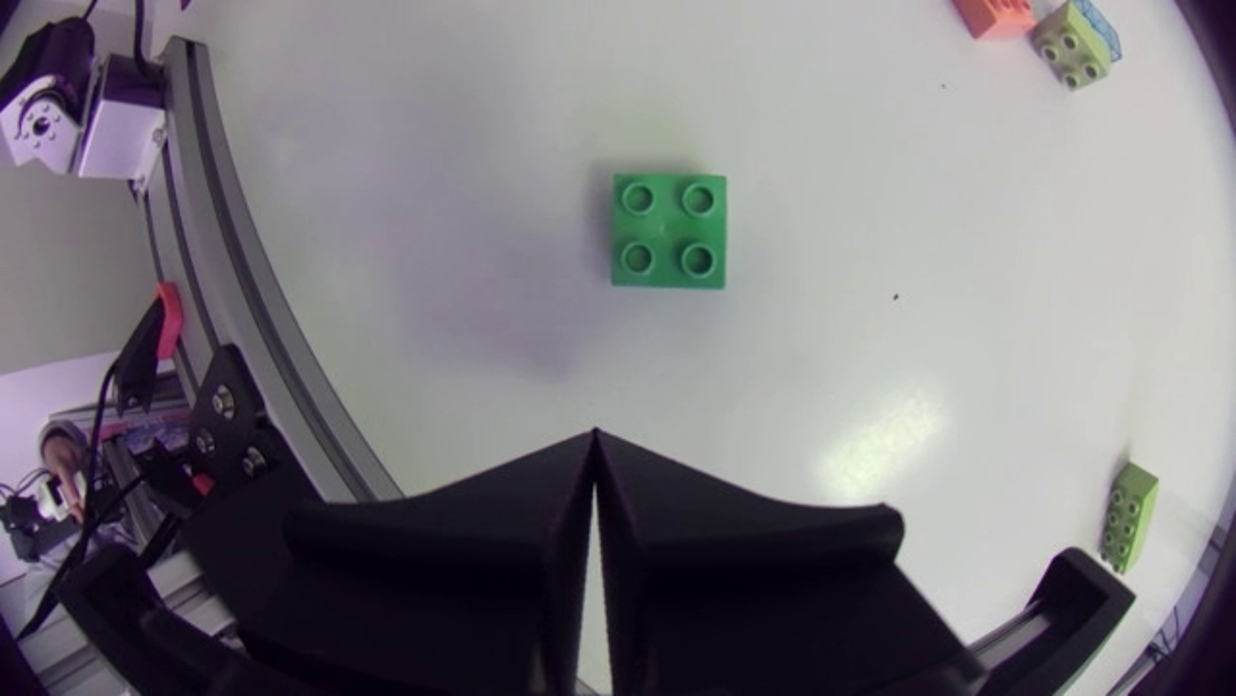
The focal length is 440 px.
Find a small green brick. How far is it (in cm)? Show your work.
Pixel: (667, 223)
Endpoints: (611, 229), (725, 232)
Size in pixels = √((725 − 611)² + (232 − 229)²) = 114 px
True size ≈ 3.1 cm
Depth = focal length × true size / size in pixels = 440 × 3.1 / 114 = 12.0 cm
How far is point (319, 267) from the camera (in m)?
0.163
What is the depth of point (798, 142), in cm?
12.1
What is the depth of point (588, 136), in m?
0.135
